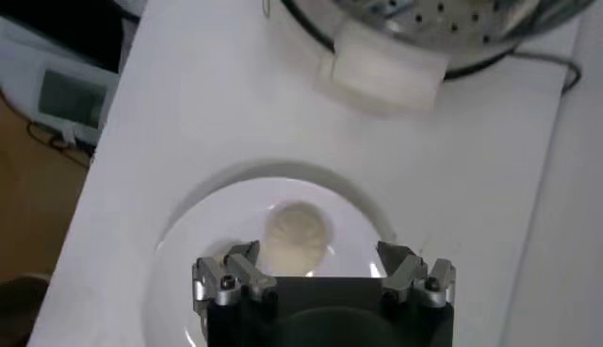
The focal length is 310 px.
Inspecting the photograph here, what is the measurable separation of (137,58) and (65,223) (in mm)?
902

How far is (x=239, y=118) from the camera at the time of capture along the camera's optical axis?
15.96 inches

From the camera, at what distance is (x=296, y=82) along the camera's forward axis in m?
0.41

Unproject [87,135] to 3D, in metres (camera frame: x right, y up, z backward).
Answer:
(-0.618, 0.112, -0.867)

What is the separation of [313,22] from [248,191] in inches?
8.25

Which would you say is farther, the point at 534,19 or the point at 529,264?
the point at 529,264

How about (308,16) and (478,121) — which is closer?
(308,16)

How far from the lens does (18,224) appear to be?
999 millimetres

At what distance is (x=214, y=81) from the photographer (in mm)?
404

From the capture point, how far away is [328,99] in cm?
41.7

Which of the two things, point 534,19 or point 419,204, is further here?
point 419,204

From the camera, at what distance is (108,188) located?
1.269 ft

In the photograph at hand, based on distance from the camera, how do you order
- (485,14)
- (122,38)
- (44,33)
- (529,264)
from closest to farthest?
(485,14) → (529,264) → (44,33) → (122,38)

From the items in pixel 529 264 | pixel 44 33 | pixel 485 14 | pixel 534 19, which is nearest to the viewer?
pixel 534 19

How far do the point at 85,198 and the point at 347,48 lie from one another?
1.207 feet

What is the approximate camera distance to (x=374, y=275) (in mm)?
394

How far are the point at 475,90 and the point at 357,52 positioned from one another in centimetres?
30.7

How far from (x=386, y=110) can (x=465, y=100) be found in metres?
0.12

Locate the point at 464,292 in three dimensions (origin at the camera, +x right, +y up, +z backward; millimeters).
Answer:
(223, -165, -429)

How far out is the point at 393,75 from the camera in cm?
21.7

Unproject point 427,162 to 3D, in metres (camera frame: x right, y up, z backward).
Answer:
(0.170, 0.017, -0.429)

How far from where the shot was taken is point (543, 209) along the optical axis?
43.3 cm

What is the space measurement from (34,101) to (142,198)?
2.482 feet
